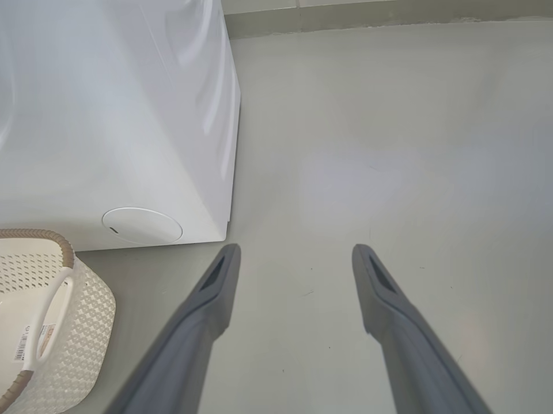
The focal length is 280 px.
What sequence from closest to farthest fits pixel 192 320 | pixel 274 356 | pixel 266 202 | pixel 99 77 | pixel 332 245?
pixel 192 320 → pixel 99 77 → pixel 274 356 → pixel 332 245 → pixel 266 202

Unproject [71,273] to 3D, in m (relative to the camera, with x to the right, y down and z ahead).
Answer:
(-0.241, 0.079, 0.337)

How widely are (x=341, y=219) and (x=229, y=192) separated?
0.206 meters

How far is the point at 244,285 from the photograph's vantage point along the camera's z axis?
44.0 cm

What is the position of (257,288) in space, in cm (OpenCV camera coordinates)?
(-2.6, 12.6, 43.5)

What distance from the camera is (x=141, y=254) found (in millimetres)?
498

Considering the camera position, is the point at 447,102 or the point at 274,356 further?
the point at 447,102

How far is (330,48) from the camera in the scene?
0.817 meters

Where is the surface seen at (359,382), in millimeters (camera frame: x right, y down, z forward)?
(105, 220, 345)

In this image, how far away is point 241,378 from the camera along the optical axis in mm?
368

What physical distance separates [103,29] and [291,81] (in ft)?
1.952

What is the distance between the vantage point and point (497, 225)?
0.440 metres

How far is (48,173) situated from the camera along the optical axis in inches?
12.84

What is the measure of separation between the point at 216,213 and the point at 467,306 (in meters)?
0.381

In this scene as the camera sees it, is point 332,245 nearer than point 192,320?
No

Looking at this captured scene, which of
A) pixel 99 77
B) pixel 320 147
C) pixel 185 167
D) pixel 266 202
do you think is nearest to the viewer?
pixel 99 77

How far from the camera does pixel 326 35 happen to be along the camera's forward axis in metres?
0.859

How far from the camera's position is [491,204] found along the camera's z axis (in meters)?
0.463

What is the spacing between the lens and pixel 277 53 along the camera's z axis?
83.2 cm

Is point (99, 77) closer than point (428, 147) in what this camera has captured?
Yes

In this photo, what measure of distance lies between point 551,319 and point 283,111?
61.1 cm

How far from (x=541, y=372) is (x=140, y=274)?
1.906 feet

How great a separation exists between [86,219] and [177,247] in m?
0.143
